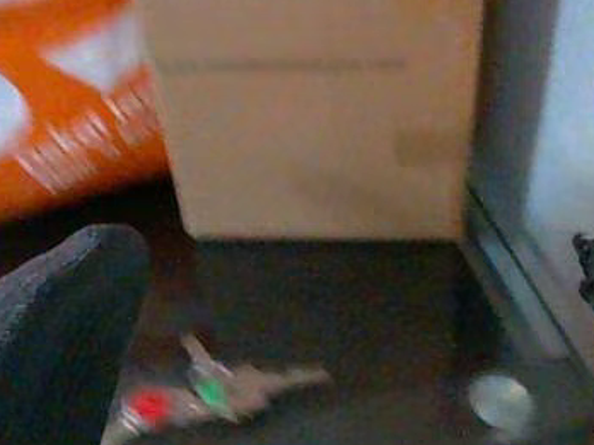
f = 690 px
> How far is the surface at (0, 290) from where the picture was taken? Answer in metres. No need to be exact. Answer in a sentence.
From the lens, the surface at (0, 290) is about 0.07 m away.
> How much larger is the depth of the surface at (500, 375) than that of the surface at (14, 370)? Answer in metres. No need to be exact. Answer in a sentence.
The additional distance from the camera to the surface at (500, 375), beyond the surface at (14, 370), is 0.29 m.
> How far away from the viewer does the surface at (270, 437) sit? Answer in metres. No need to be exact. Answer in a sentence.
In this image, the depth of the surface at (270, 437) is roughly 0.33 m.
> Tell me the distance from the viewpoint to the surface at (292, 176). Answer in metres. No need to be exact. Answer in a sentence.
The camera's distance to the surface at (292, 176) comes out to 0.39 m.
